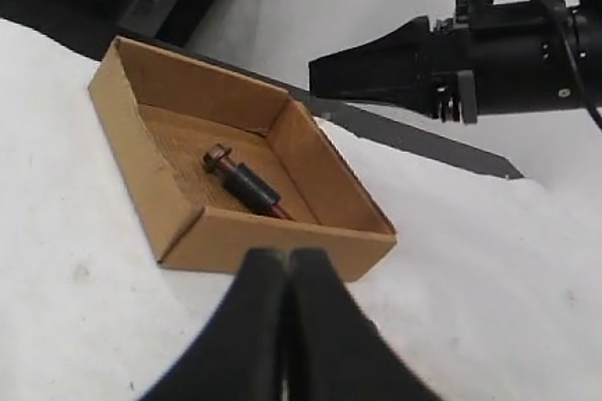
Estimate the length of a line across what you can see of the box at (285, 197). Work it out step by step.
Physical span ~ 18.4 cm
Opposite edges: (108, 139), (396, 233)
Span in pixels = sqrt((396 - 108)**2 + (233 - 139)**2) = 303 px
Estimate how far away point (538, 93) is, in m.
0.36
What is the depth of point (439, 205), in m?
0.64
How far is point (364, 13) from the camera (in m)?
1.24
